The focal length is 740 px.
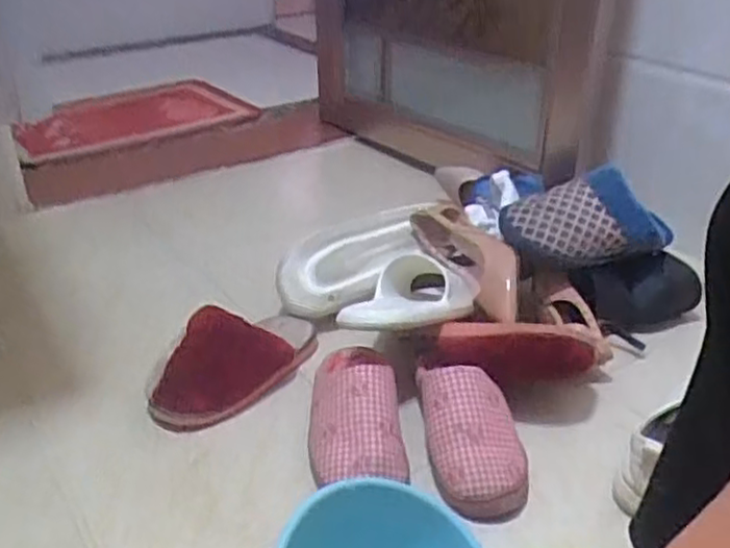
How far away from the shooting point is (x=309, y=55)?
279.9 centimetres

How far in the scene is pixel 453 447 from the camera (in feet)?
2.514

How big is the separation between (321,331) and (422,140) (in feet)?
2.462

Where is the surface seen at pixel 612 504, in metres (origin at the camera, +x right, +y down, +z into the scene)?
(0.256, 0.238, 0.767)

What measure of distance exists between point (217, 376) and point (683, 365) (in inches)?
23.93

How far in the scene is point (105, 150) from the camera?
1.704 meters

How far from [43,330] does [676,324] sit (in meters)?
0.888

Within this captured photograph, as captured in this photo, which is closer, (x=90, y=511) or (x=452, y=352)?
(x=90, y=511)

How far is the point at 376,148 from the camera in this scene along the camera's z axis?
5.540ft

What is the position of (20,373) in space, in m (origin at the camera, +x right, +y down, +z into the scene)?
(-0.440, 0.127, 0.949)

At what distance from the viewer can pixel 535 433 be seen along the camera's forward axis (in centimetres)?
85.5

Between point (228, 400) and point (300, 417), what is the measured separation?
3.50 inches

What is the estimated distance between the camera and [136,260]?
126.9cm

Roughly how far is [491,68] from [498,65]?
2.7 centimetres

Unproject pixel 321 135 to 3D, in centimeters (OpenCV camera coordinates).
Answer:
(-11.4, -36.1, 194.4)

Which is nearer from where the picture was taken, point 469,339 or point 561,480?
point 561,480

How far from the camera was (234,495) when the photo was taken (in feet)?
2.607

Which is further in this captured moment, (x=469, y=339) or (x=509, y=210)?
(x=509, y=210)

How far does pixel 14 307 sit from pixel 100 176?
69.5 cm

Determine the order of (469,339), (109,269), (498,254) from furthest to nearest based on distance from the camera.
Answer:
(109,269) > (498,254) > (469,339)

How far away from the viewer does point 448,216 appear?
1047 mm

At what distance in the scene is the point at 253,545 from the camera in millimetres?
744

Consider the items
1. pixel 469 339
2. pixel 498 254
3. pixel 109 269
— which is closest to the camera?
pixel 469 339
